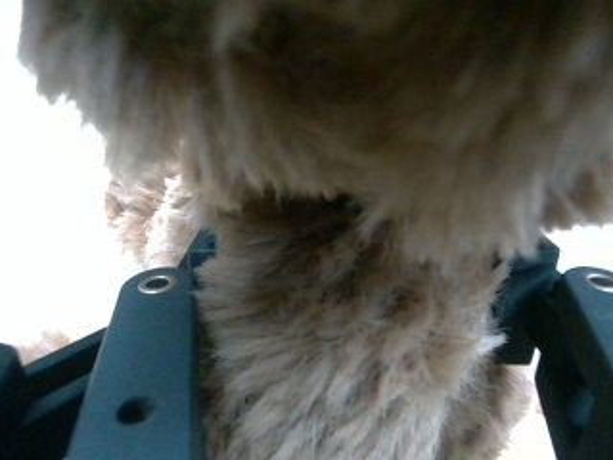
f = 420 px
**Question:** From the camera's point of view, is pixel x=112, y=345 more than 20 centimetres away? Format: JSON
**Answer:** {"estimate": false}

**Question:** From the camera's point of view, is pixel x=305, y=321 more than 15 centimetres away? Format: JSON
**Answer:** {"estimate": false}

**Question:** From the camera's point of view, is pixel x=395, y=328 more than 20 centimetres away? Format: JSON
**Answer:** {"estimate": false}

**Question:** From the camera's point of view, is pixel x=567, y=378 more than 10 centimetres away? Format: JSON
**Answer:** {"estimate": false}

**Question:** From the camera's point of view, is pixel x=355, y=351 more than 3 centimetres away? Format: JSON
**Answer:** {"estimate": true}

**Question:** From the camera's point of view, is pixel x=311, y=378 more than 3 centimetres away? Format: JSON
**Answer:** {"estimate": true}

